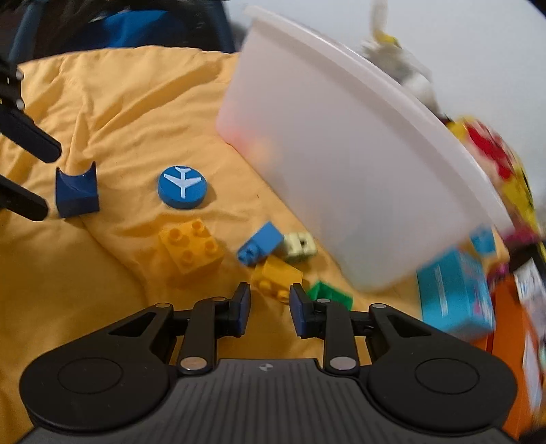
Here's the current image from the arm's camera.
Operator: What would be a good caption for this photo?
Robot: Small colourful bricks scattered on a cloth in front of a robot gripper.
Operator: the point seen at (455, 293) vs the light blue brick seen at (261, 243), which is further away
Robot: The point seen at (455, 293)
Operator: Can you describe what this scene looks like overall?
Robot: Several small toy-like bricks in colours such as blue, yellow and green lie scattered on an orange-yellow cloth. A large white object slants across the upper part of the view, with blurry colourful items behind it. Black gripper parts show along the bottom and at the left edge.
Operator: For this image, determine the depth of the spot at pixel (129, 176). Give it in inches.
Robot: ~7.0 inches
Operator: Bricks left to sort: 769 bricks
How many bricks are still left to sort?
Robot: 769 bricks
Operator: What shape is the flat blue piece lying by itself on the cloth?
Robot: It is round, like a small disc.
